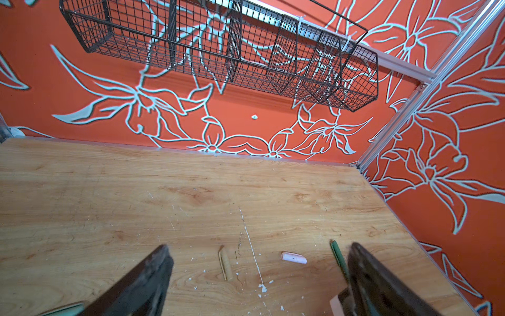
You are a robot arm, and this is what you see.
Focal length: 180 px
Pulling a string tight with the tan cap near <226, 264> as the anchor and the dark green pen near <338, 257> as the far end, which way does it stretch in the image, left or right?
right
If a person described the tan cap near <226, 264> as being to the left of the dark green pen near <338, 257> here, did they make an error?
no
